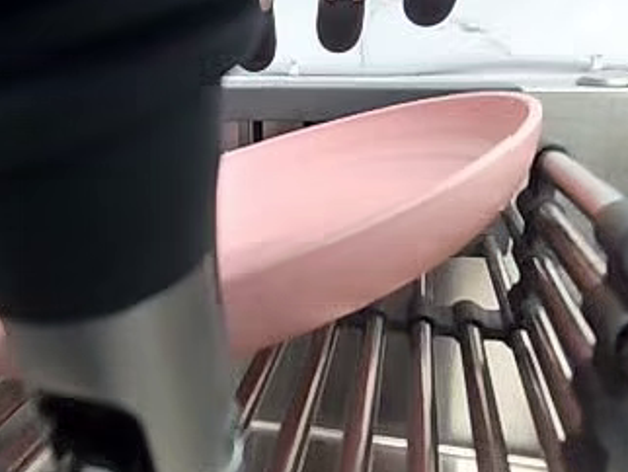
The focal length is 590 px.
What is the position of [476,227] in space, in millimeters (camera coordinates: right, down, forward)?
(33, -2, 126)

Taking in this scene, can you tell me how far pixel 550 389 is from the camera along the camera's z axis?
12.2cm

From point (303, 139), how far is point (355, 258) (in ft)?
0.526

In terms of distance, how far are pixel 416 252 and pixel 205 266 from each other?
63mm

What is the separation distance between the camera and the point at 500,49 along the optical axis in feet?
1.443

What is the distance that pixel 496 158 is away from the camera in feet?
0.399

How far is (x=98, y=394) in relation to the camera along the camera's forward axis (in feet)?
0.202

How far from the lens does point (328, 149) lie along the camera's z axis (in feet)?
0.844

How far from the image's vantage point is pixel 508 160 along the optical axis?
124 mm

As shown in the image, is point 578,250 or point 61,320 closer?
point 61,320

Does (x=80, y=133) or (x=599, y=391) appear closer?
(x=80, y=133)

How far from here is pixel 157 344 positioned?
0.201 ft

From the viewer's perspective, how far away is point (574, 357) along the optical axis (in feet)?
0.350

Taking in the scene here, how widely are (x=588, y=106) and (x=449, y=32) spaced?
0.193 metres

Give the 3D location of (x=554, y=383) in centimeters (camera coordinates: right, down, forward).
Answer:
(4.5, 2.7, 12.1)

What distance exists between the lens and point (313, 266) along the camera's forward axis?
10.7 cm

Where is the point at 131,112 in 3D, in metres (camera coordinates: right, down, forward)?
(-0.015, -0.010, 0.048)

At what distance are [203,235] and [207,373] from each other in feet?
0.058

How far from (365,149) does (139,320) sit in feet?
0.655

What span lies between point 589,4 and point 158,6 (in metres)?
0.453

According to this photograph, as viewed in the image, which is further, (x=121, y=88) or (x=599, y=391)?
(x=599, y=391)
